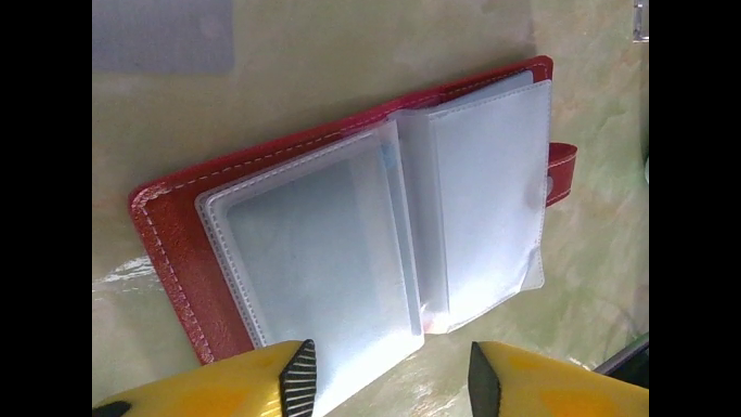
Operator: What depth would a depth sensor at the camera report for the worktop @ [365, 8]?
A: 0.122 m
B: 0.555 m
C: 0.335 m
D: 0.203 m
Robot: A
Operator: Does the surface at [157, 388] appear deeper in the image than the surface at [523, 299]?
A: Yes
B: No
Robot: B
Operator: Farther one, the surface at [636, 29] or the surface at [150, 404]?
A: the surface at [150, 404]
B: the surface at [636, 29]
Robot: B
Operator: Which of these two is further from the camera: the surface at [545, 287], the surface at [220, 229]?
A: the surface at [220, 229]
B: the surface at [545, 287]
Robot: B
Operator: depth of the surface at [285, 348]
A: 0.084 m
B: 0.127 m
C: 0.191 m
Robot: A
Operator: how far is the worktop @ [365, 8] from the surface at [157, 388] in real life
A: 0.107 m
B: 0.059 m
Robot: A
